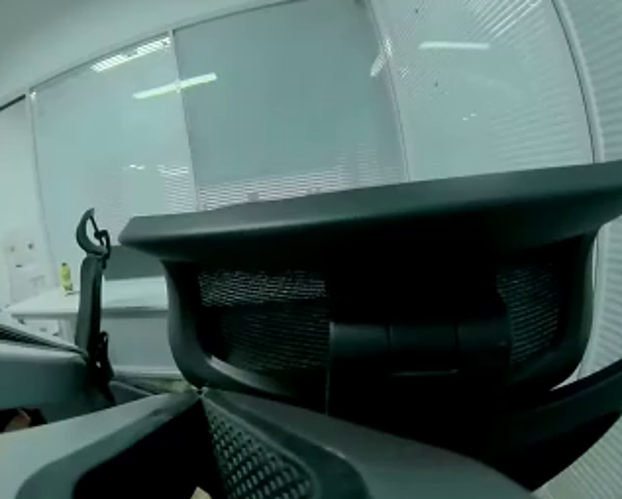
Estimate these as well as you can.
**Question:** Can you tell how far point 369,71 is from the camera?
(1) 1183 cm (2) 622 cm (3) 172 cm (4) 327 cm
**Answer:** (3) 172 cm

**Question:** Find the depth of point 391,97.
(1) 325 cm (2) 175 cm
**Answer:** (2) 175 cm

**Question:** I want to know how far point 285,122 is from the camera.
(1) 170 cm (2) 284 cm (3) 102 cm (4) 473 cm
**Answer:** (1) 170 cm

**Question:** Find the depth of point 438,54.
(1) 119 cm (2) 258 cm (3) 55 cm (4) 25 cm
**Answer:** (1) 119 cm

